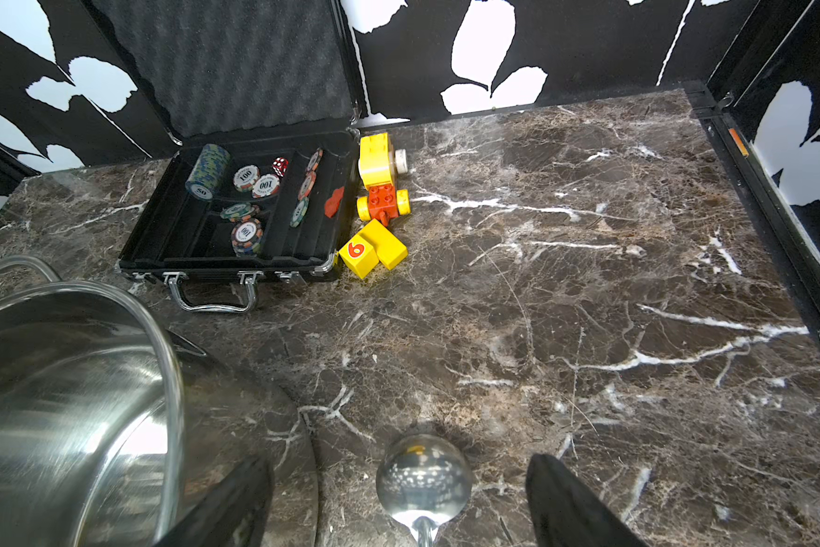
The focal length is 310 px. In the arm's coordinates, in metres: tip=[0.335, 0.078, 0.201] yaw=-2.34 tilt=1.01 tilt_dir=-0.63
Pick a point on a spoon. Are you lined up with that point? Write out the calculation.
Spoon: at (424, 480)
Where the gripper would land if lowered vertically: (442, 476)
Error right in the picture ≈ -0.012 m
Error up in the picture ≈ -0.002 m
Picture right, in the arm's axes = (cos(yaw), sin(yaw)) = (cos(-2.34), sin(-2.34)) = (-0.696, -0.718)
Picture up, in the arm's axes = (-sin(yaw), cos(yaw)) = (0.718, -0.696)
Move = error right × picture right + error up × picture up = -0.012 × (-0.696, -0.718) + (-0.002) × (0.718, -0.696) = (0.007, 0.010) m
Goal = tip + move = (0.335, 0.078) + (0.007, 0.010) = (0.342, 0.088) m
Distance to move = √(0.007² + 0.010²) = 0.012 m
Lined up (within 0.02 m)? 0.012 < 0.02, so yes
